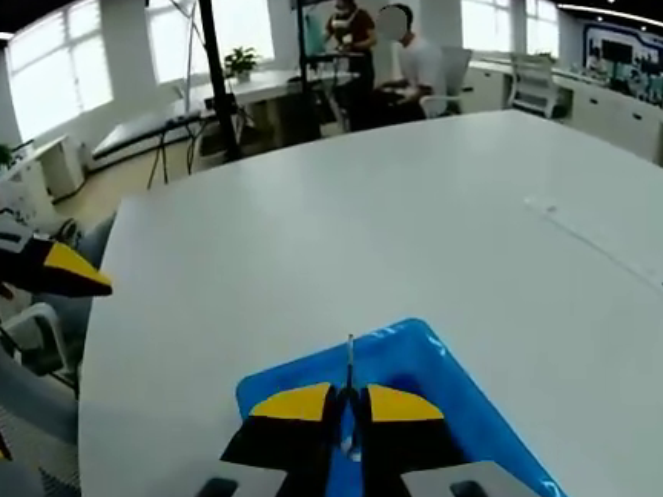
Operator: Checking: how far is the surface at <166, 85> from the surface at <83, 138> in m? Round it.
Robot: Looks like 1.4 m.
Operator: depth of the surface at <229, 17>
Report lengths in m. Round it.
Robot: Roughly 3.2 m.
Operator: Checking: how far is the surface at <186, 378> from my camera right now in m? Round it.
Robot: About 0.2 m.
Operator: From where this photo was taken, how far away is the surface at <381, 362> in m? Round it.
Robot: Maybe 0.2 m.
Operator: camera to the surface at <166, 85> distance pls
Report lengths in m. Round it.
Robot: It's about 3.4 m away.
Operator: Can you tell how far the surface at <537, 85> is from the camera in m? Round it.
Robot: It's roughly 2.0 m from the lens.
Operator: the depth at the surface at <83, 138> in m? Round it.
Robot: Estimated at 3.2 m.
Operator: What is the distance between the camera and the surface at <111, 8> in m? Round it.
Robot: Close to 2.5 m.
